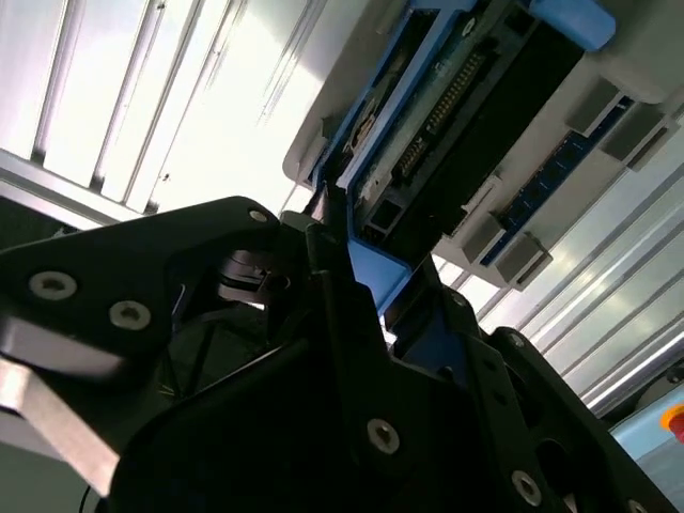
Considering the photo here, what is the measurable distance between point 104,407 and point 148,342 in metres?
0.011

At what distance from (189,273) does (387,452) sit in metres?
0.057

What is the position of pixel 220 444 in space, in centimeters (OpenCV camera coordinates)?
(-1.8, 2.8, 6.2)

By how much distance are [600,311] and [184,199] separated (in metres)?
0.361

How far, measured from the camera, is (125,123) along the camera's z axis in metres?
0.279

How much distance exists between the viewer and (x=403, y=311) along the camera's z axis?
0.137 metres

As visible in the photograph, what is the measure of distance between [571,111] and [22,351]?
0.308m

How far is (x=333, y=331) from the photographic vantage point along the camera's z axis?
8.2 cm

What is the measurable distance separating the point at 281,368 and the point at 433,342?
5.3 cm

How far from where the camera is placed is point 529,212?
28.5 centimetres

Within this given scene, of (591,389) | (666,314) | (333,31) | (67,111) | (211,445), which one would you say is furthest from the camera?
(591,389)

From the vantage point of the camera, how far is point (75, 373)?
6.4 centimetres

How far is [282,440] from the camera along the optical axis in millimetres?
66

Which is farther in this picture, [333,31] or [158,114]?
[158,114]

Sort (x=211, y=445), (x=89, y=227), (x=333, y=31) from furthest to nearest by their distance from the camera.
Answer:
(x=89, y=227) → (x=333, y=31) → (x=211, y=445)

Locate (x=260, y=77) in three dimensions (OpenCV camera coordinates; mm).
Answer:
(-51, -111, 266)

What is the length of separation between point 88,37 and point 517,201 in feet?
0.972

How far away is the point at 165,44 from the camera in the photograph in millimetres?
255

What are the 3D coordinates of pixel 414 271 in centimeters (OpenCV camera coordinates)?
(2.3, 0.6, 13.3)

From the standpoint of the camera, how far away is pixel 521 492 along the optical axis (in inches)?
2.68

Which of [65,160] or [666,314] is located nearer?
[65,160]

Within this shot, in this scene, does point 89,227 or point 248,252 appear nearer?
point 248,252

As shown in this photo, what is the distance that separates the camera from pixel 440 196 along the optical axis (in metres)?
0.121
